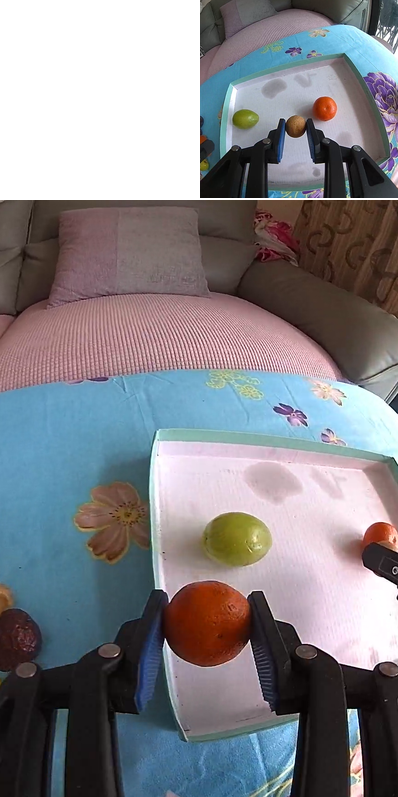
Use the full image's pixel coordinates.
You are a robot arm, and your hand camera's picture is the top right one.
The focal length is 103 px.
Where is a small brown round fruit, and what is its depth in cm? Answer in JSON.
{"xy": [295, 126], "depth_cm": 11.3}
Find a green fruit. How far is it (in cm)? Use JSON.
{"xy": [245, 118], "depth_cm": 16.5}
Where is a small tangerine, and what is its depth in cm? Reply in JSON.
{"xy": [324, 108], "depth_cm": 14.8}
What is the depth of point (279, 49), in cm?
30.2
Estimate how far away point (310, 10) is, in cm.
49.2
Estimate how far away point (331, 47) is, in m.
0.26
